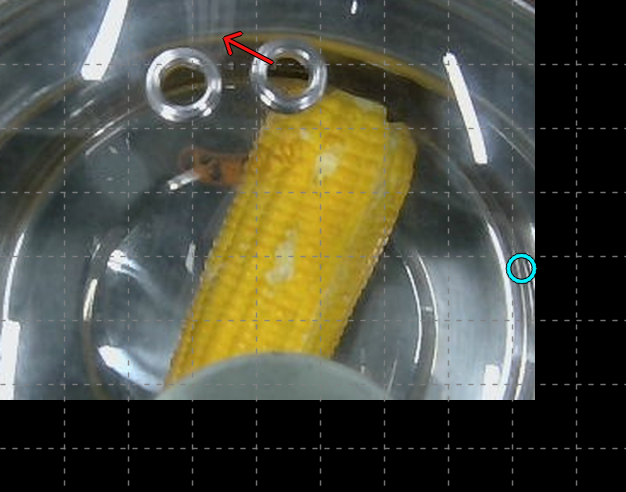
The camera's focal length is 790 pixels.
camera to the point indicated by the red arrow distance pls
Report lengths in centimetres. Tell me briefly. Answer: 22 centimeters.
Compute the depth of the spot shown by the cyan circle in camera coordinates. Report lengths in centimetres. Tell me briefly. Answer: About 24 centimeters from the camera.
